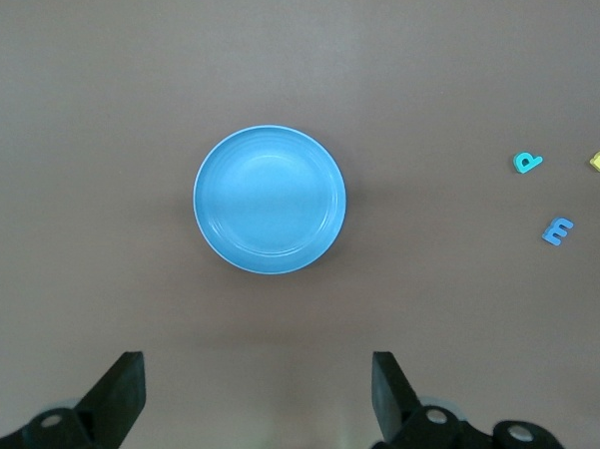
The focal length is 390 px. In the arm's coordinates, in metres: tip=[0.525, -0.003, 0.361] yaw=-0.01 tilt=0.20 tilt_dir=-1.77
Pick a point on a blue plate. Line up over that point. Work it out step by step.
Blue plate: at (268, 187)
Going straight down, the gripper lands at: (285, 185)
Gap right in the image ≈ -0.023 m
Gap up in the image ≈ -0.002 m
Image right, in the arm's axes = (cos(yaw), sin(yaw)) = (cos(-0.01), sin(-0.01)) = (1.000, -0.010)
Image up, in the arm's axes = (-sin(yaw), cos(yaw)) = (0.010, 1.000)
Move = gap right × image right + gap up × image up = -0.023 × (1.000, -0.010) + (-0.002) × (0.010, 1.000) = (-0.023, -0.002) m
New position = tip + move = (0.525, -0.003) + (-0.023, -0.002) = (0.502, -0.005) m
Distance to move = √((-0.023)² + (-0.002)²) = 0.023 m
Lined up already (within 0.02 m)? 0.023 ≥ 0.02, so no
